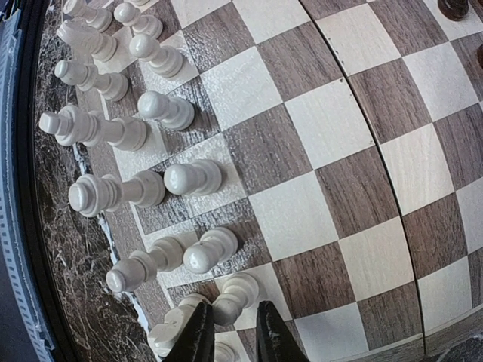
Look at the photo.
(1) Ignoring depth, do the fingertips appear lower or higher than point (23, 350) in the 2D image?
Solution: Higher.
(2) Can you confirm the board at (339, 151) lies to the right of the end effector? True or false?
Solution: True.
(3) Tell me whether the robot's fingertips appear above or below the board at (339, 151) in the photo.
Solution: Below.
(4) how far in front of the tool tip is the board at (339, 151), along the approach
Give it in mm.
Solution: Around 31 mm.
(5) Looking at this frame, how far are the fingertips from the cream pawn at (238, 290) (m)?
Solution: Around 0.01 m.
